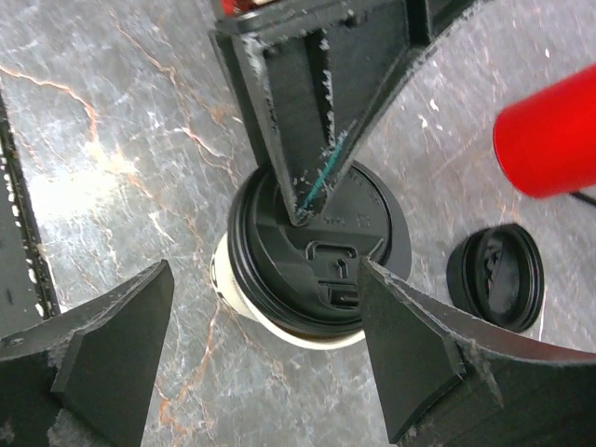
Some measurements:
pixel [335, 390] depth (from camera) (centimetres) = 30
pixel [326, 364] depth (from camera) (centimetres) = 30
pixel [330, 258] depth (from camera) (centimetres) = 18
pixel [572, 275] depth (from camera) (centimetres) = 43
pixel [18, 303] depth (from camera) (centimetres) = 22
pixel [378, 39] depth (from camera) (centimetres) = 14
